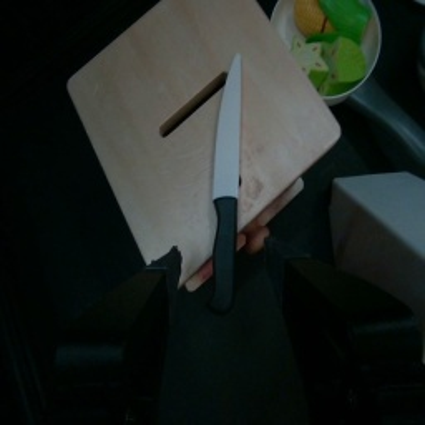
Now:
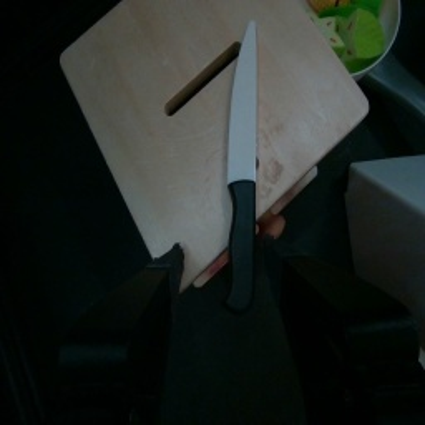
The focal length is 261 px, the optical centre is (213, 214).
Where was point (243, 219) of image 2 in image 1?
[225, 231]
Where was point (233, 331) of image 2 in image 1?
[223, 333]
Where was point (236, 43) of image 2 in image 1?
[223, 73]
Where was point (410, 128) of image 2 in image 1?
[391, 146]
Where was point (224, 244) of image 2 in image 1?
[210, 253]
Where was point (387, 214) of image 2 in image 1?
[362, 228]
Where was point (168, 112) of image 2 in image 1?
[162, 133]
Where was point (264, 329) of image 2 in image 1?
[252, 332]
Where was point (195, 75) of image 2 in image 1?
[186, 101]
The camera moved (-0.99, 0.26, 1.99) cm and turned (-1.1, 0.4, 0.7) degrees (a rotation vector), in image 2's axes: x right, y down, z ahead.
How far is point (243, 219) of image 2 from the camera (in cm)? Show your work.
In image 1: (225, 231)
Lens distortion: small
With the camera's turn undone = (225, 231) rotated by (1.1, -0.4, -0.7) degrees = (223, 226)
Parallax in x = 223 - 243 = -20 px
Pixels from centre = 223 - 213 = 10 px
Depth = (focal length * move right - pixels from centre * move ahead) / parallax = (261 * (-0.99) - 10 * 1.99) / (-20) = (-258.39 - 19.9) / (-20) = -278.29 / (-20) = 13.9 cm
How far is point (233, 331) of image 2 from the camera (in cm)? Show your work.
In image 1: (223, 333)
Lens distortion: small, but non-square pixels can throw off triangulation
Estimated depth ~ 25.0 cm
